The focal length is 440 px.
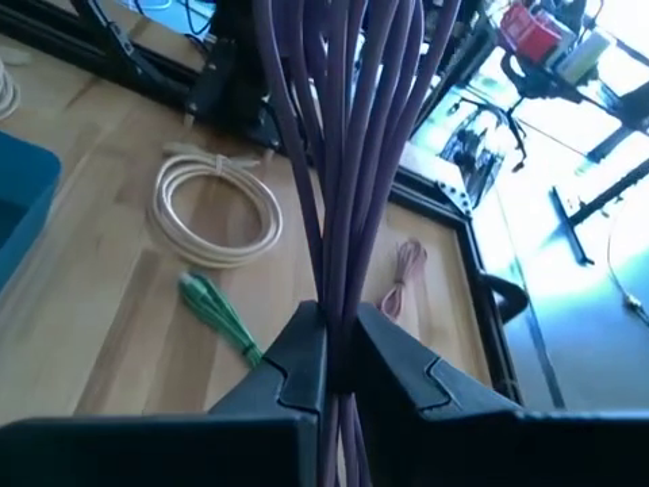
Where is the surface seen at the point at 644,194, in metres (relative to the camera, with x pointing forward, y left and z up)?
(3.870, -2.732, 0.423)

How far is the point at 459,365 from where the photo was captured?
0.507 meters

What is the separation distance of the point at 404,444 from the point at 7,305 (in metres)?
0.352

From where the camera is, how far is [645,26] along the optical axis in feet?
9.976

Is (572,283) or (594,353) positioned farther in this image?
(572,283)

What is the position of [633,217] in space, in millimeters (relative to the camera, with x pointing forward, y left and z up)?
(3861, -2636, 226)

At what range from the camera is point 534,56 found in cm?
206.4

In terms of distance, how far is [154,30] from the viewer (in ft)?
2.023

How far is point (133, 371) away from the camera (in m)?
0.329

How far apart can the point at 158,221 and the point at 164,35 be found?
0.349 metres

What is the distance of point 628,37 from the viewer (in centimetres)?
309.5

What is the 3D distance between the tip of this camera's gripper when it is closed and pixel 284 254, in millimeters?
375

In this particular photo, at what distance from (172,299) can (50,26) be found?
395mm

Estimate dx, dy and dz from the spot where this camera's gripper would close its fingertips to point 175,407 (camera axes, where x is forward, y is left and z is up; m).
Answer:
(0.218, 0.119, -0.107)

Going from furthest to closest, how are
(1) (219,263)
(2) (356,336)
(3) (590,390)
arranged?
(3) (590,390)
(1) (219,263)
(2) (356,336)

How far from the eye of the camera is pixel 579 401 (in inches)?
81.57

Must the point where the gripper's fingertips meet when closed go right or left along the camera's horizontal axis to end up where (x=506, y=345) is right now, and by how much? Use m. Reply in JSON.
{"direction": "right", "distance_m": 0.219}

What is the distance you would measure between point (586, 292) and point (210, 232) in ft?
9.432

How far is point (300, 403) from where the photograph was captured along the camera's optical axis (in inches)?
2.36

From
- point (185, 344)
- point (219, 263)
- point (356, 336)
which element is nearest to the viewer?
point (356, 336)

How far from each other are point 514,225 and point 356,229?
3020 millimetres

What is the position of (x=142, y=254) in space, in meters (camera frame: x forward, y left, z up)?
(0.394, 0.168, -0.011)

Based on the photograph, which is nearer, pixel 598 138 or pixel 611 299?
pixel 611 299

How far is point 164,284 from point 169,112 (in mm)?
254

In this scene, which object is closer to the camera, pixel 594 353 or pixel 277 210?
pixel 277 210

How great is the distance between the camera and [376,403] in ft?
0.251

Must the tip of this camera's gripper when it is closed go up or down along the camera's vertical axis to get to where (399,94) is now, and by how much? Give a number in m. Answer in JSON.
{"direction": "up", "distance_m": 0.050}
